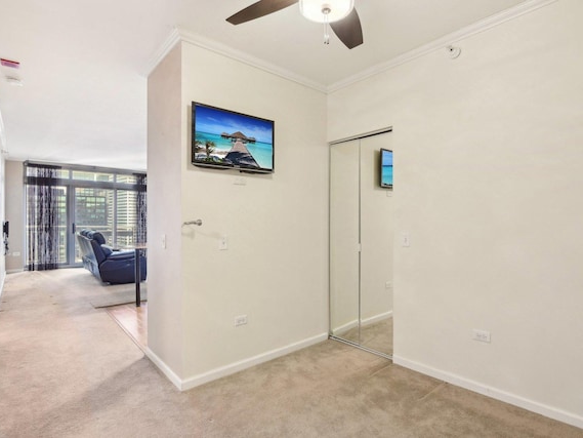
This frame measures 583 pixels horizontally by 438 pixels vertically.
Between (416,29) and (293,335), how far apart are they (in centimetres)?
285

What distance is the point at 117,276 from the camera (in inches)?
249

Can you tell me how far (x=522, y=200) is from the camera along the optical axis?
2.29 m

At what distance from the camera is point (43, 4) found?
2.19 metres

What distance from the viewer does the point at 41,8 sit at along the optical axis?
2228mm

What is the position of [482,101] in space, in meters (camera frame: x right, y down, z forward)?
(1.41, -0.87, 2.48)

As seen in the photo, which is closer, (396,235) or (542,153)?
(542,153)

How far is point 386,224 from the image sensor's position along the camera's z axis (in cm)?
316

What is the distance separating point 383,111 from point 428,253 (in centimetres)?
135

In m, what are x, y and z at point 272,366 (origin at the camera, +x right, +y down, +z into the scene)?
(-0.17, 1.29, 2.92)

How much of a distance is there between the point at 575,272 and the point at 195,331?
263cm

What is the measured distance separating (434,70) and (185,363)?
10.0ft

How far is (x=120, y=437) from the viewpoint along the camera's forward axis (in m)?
1.97

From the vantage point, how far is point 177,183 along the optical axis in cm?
259

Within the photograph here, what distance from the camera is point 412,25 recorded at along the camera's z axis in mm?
2473

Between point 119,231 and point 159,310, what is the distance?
7.29m

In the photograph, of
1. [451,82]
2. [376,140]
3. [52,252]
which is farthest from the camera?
[52,252]

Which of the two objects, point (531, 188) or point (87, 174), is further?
point (87, 174)

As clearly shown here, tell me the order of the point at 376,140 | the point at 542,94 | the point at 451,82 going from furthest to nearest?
the point at 376,140, the point at 451,82, the point at 542,94

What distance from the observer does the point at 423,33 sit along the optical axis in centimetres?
258

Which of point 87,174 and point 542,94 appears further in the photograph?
point 87,174

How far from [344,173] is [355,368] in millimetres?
1904

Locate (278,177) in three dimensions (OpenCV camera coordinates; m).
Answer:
(-0.13, -0.39, 3.16)
